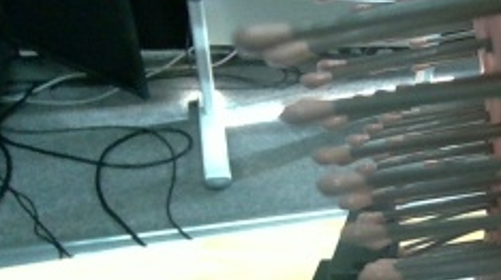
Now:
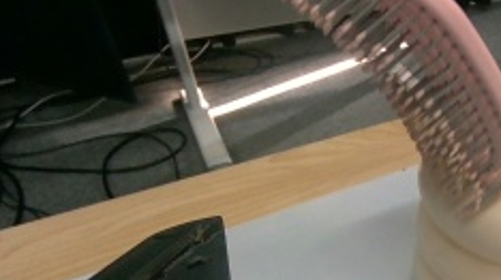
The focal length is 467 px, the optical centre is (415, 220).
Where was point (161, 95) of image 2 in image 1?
[179, 93]
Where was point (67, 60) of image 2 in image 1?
[88, 46]
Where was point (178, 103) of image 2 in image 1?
[194, 105]
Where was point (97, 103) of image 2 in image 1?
[113, 91]
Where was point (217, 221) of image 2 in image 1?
on the gripper
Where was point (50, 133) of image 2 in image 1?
[57, 114]
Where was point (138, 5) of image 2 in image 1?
[173, 2]
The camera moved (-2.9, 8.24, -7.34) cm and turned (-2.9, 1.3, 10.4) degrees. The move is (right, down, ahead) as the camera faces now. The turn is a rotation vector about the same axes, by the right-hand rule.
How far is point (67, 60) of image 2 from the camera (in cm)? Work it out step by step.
In image 1: (88, 46)
Lens distortion: small
Without the rotation = (88, 46) rotated by (2.9, -1.3, -10.4) degrees = (37, 81)
Parallax in x = 37 - 67 = -30 px
Pixels from centre = 37 - 415 = -378 px
Depth = (focal length * move right - pixels from centre * move ahead) / parallax = (467 * (-2.9) - (-378) * (-7.34)) / (-30) = (-1354.3 - 2774.52) / (-30) = -4128.82 / (-30) = 137.6 cm
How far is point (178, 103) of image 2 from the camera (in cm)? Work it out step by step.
In image 1: (194, 105)
Lens distortion: small
Without the rotation = (194, 105) rotated by (2.9, -1.3, -10.4) degrees = (158, 122)
Parallax in x = 158 - 178 = -20 px
Pixels from centre = 158 - 415 = -257 px
Depth = (focal length * move right - pixels from centre * move ahead) / parallax = (467 * (-2.9) - (-257) * (-7.34)) / (-20) = (-1354.3 - 1886.38) / (-20) = -3240.68 / (-20) = 162.0 cm
